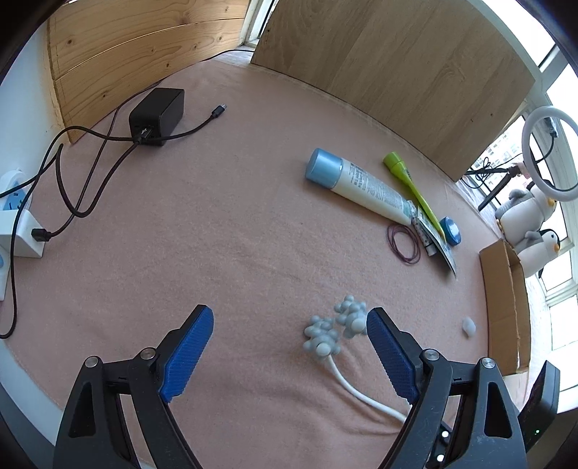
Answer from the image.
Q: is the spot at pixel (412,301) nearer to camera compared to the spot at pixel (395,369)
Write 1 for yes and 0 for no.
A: 0
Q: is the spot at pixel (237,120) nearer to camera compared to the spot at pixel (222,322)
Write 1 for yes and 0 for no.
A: 0
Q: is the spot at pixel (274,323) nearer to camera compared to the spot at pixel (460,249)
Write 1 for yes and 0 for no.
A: 1
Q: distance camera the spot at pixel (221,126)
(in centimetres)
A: 22.2 cm.
